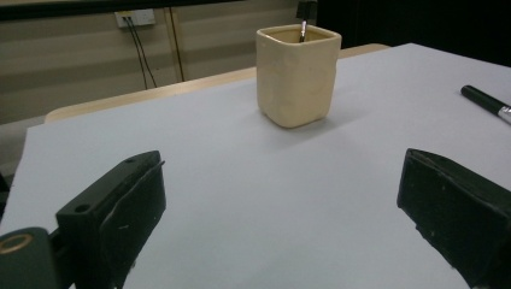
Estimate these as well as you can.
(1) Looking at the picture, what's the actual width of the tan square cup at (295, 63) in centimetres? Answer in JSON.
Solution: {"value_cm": 9.6}
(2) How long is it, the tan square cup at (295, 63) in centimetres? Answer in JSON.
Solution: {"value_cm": 13.6}
